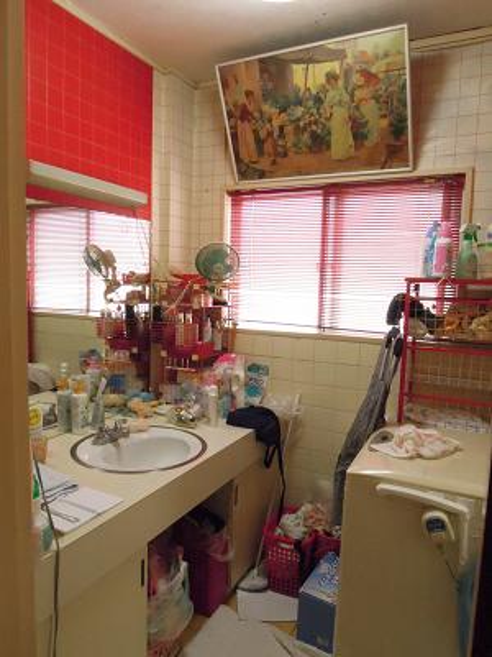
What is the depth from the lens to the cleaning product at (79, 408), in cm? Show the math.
Opposite edges: (79, 377), (79, 431)
Real span across the view: about 22.4 cm
Span in pixels = 431 - 377 = 54 px
Focal length: about 450 px
Depth = focal length * real span / span in pixels = 450 * 22.4 / 54 = 186.7 cm
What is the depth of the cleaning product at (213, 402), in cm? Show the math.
Opposite edges: (212, 384), (212, 425)
Real span across the view: about 18.5 cm
Span in pixels = 425 - 384 = 41 px
Depth = focal length * real span / span in pixels = 450 * 18.5 / 41 = 203.0 cm
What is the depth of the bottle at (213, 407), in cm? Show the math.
Opposite edges: (212, 384), (212, 425)
Real span across the view: about 18.5 cm
Span in pixels = 425 - 384 = 41 px
Depth = focal length * real span / span in pixels = 450 * 18.5 / 41 = 203.0 cm
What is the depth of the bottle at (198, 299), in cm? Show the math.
Opposite edges: (197, 287), (197, 309)
Real span across the view: about 10.8 cm
Span in pixels = 309 - 287 = 22 px
Depth = focal length * real span / span in pixels = 450 * 10.8 / 22 = 220.9 cm
